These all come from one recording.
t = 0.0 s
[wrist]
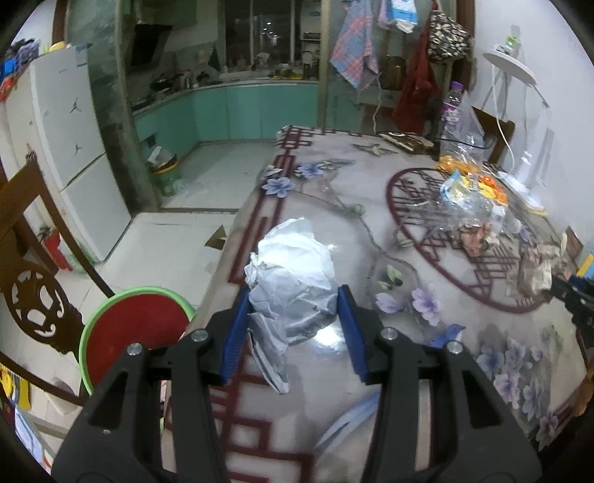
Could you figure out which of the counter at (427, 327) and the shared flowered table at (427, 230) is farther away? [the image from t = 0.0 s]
the shared flowered table
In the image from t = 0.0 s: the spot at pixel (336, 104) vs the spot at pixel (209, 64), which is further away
the spot at pixel (209, 64)
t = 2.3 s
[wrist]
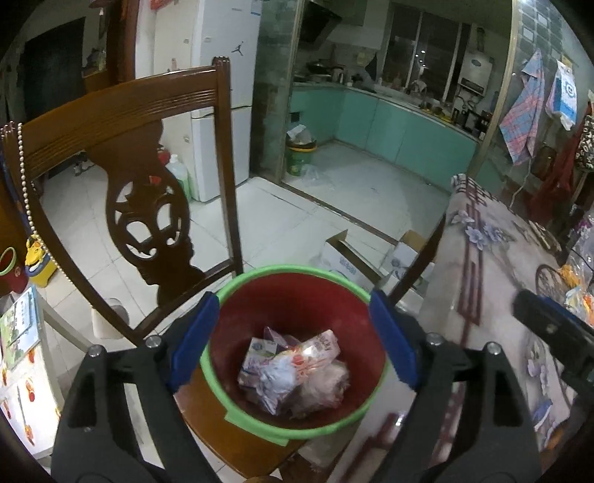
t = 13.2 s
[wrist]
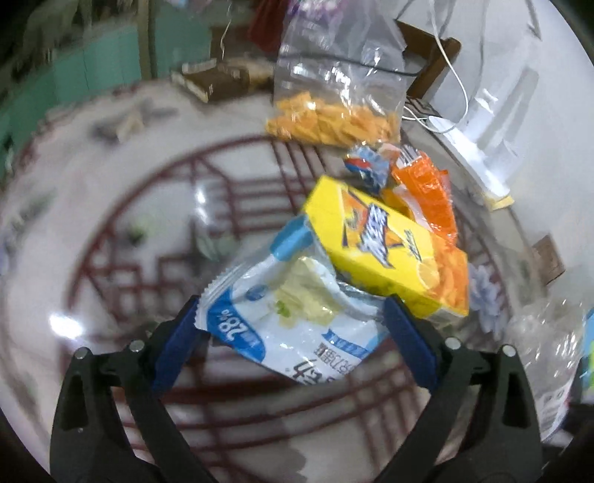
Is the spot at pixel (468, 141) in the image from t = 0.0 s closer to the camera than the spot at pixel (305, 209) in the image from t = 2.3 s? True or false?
true
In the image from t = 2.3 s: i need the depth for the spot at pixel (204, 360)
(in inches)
approximately 8.4 inches
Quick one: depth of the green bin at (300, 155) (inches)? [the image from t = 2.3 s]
approximately 70.3 inches
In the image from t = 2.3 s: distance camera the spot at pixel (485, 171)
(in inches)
approximately 34.3 inches
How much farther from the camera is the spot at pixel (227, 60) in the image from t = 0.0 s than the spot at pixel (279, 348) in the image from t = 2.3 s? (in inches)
74.0 inches
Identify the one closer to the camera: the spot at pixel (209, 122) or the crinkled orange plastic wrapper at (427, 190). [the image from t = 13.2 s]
the crinkled orange plastic wrapper at (427, 190)
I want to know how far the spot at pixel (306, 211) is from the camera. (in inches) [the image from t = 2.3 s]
approximately 61.2 inches
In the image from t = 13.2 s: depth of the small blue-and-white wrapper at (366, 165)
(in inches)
approximately 7.0 inches
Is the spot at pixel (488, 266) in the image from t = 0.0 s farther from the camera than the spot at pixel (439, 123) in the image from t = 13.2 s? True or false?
false
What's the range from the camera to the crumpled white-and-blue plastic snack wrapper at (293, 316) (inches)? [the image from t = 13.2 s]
approximately 4.1 inches
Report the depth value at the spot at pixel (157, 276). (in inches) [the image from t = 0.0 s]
approximately 44.5 inches
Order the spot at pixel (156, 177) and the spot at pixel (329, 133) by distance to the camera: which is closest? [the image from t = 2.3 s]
the spot at pixel (156, 177)
